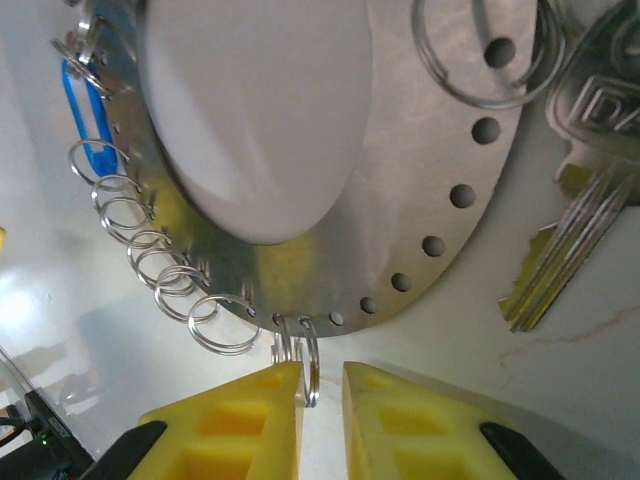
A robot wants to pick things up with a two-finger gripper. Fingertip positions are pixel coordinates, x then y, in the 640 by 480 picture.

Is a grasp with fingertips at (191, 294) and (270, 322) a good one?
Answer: No

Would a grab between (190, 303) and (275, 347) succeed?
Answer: No

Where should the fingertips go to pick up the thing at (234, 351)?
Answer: [[200, 225], [257, 407]]

